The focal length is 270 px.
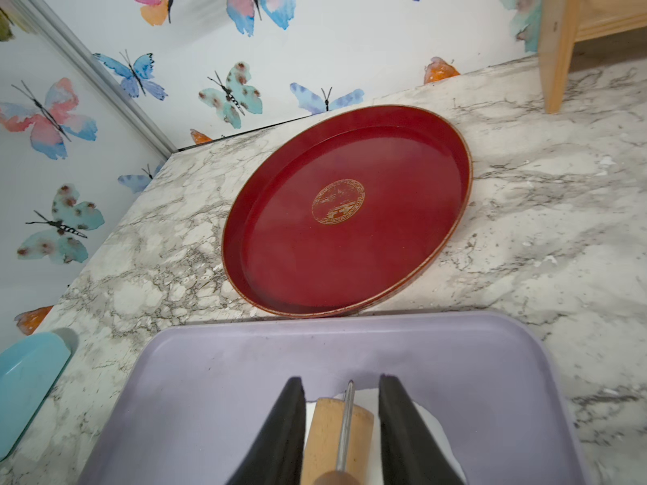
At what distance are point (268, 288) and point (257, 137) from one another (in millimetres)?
351

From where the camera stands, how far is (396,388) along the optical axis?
0.085 metres

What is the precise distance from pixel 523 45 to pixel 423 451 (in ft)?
1.633

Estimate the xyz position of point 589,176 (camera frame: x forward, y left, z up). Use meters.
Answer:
(0.228, -0.236, 0.055)

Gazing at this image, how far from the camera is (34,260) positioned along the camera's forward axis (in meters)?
0.521

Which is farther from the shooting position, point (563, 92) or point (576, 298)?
point (563, 92)

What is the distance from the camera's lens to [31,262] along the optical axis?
51.8 centimetres

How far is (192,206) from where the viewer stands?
0.490 meters

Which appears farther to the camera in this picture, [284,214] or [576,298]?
[284,214]

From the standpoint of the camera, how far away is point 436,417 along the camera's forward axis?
18.0 centimetres

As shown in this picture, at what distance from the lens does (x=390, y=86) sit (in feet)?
1.507

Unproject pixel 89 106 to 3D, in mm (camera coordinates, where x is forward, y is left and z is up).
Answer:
(596, 493, 267)

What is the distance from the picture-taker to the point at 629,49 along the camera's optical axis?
0.289m

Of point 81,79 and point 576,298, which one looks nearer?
point 576,298

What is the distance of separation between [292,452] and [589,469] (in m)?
0.176

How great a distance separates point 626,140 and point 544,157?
0.206ft

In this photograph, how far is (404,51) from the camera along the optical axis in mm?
416

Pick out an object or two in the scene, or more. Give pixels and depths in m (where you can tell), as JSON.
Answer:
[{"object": "red round tray", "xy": [345, 210], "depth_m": 0.322}, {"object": "barrel", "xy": [324, 432]}]
